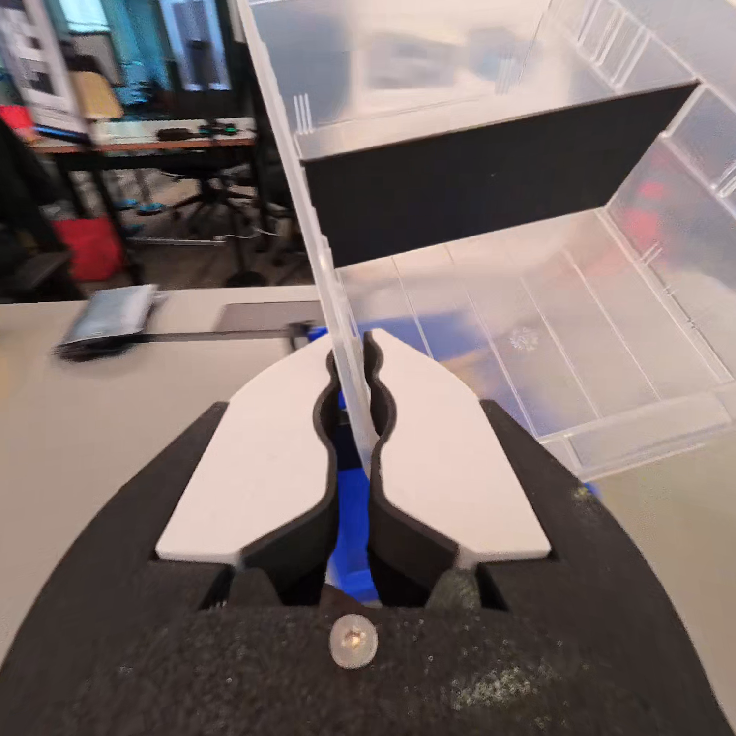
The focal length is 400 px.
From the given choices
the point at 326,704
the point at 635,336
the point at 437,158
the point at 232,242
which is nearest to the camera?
the point at 326,704

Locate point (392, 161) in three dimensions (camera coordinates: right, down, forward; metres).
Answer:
(0.011, -0.096, 0.182)

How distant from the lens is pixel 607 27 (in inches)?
9.30

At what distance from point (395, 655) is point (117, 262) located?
286.6 centimetres

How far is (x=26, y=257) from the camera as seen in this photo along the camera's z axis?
1.10 metres

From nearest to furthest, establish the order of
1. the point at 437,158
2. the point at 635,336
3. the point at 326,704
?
the point at 326,704 < the point at 437,158 < the point at 635,336

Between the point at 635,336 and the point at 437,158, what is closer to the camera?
the point at 437,158

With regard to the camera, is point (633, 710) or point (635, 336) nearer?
point (633, 710)

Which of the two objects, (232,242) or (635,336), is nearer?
(635,336)

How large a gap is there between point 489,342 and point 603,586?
182 millimetres

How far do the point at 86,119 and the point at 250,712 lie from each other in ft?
3.62

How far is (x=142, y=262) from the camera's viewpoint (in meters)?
2.51

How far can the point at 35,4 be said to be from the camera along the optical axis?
0.70m

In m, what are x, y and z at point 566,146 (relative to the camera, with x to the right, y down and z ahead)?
(0.101, -0.113, 0.202)

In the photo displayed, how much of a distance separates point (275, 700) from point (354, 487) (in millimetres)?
403

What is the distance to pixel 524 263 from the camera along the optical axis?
0.838 feet

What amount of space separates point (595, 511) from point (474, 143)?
17.6 cm

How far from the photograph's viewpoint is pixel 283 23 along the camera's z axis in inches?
9.39

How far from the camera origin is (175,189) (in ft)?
11.95

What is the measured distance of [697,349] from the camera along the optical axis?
220mm

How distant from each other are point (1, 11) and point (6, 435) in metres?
0.86

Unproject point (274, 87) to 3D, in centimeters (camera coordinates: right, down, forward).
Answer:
(-3.8, -11.6, 16.2)

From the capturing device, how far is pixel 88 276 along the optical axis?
2253 millimetres
